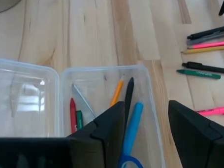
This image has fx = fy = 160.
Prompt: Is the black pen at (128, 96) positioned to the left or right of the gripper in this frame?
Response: left

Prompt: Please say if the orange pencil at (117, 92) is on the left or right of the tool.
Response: left

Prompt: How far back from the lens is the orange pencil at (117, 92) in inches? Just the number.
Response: 9.9

